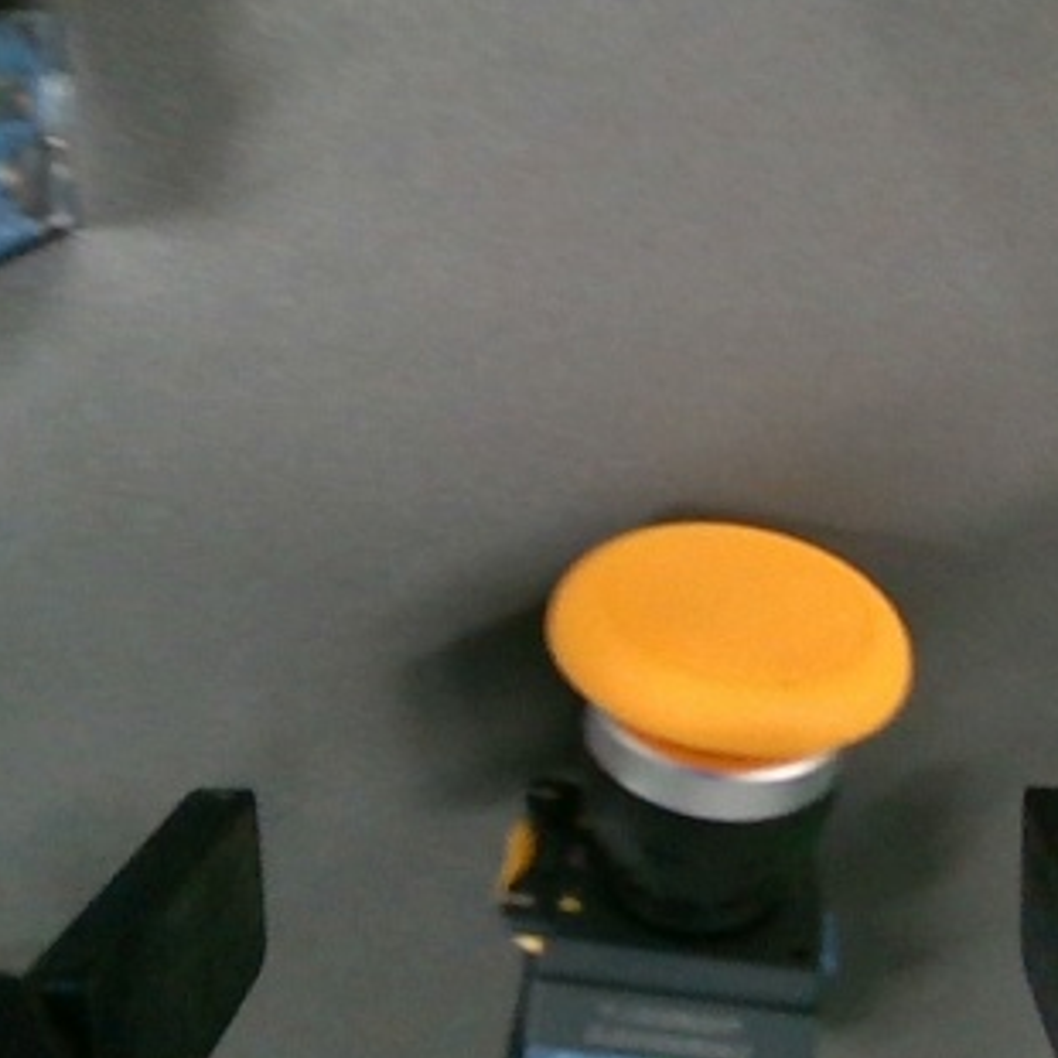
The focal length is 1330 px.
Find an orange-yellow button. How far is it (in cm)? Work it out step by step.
Position in the image: (728, 639)
Endpoints: (551, 643), (906, 643)
Span in pixels = 906 - 551 = 355 px
Physical span ~ 3.8 cm
Depth = focal length * physical span / span in pixels = 1330 * 3.8 / 355 = 14.2 cm
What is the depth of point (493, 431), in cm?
15.7
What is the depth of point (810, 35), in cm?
14.3
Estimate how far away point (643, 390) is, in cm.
15.5
